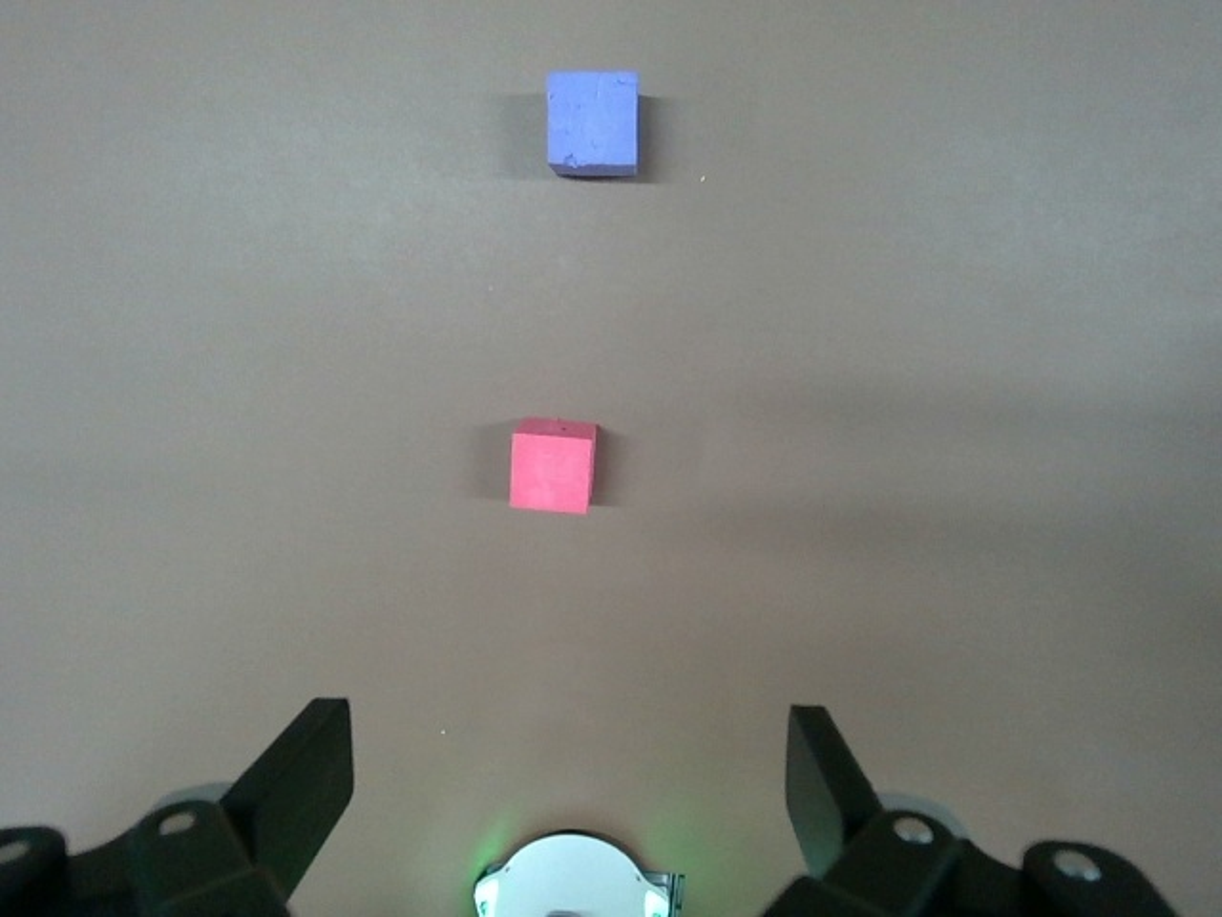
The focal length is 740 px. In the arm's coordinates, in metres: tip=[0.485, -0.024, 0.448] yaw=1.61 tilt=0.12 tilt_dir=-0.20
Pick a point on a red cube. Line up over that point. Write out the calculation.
Red cube: pixel (552, 467)
Going straight down, the gripper lands at: (620, 427)
Offset right in the picture ≈ -0.050 m
Offset up in the picture ≈ -0.021 m
Picture right, in the arm's axes = (cos(yaw), sin(yaw)) = (cos(1.61), sin(1.61)) = (-0.039, 0.999)
Picture up, in the arm's axes = (-sin(yaw), cos(yaw)) = (-0.999, -0.039)
Move = offset right × picture right + offset up × picture up = -0.050 × (-0.039, 0.999) + (-0.021) × (-0.999, -0.039) = (0.023, -0.049) m
Goal = tip + move = (0.485, -0.024) + (0.023, -0.049) = (0.508, -0.073) m
Distance to move = √(0.023² + (-0.049)²) = 0.054 m
Lined up already (within 0.02 m)? 0.054 ≥ 0.02, so no
